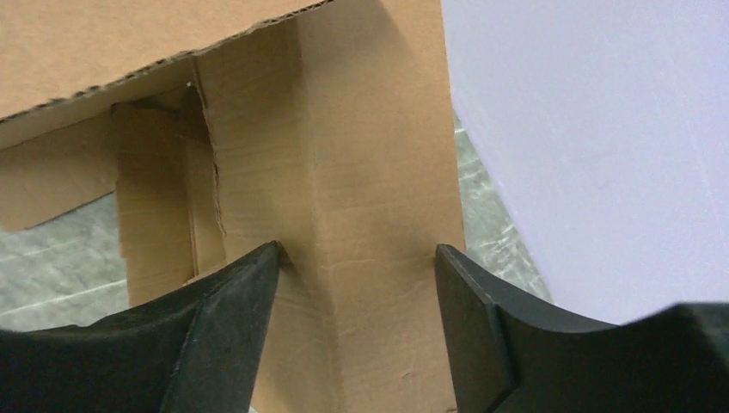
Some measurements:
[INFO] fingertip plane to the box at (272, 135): 2.4 cm
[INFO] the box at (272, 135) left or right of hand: left
